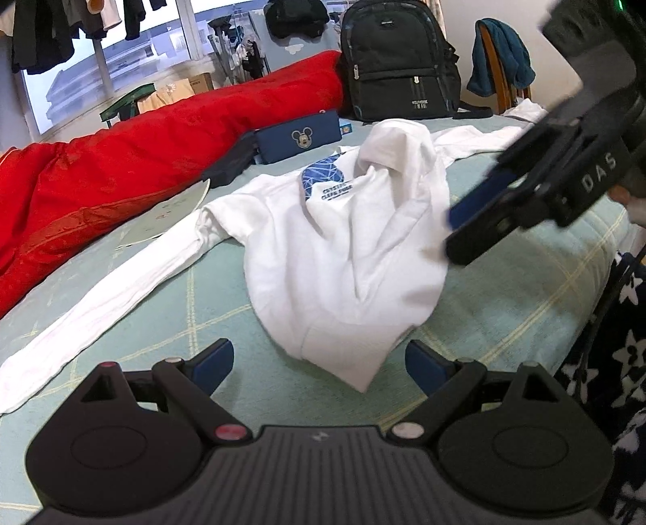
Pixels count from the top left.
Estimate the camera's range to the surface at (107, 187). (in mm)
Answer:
The scene depth at the surface at (107, 187) is 541 mm.
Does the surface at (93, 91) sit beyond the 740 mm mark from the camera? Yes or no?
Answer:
yes
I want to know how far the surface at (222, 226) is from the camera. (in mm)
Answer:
As far as I can tell, the surface at (222, 226) is 336 mm from the camera.
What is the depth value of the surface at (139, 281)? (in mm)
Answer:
From the lens, the surface at (139, 281) is about 326 mm away.
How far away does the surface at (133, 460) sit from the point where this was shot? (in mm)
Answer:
The camera sees the surface at (133, 460) at a depth of 44 mm.
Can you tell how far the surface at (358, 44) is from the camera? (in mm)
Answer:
Measured from the camera, the surface at (358, 44) is 665 mm away.
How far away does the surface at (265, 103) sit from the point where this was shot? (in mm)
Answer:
The surface at (265, 103) has a depth from the camera of 708 mm.
